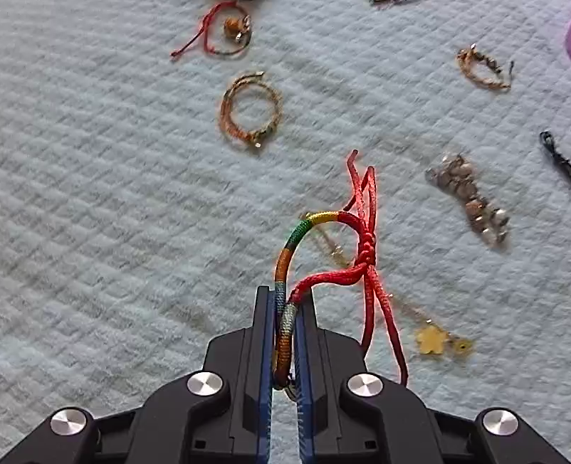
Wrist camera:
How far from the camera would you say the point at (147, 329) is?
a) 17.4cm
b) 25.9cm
b
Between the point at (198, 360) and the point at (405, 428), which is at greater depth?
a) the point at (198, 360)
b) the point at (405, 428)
a
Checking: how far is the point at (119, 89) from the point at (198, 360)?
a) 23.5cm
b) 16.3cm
a
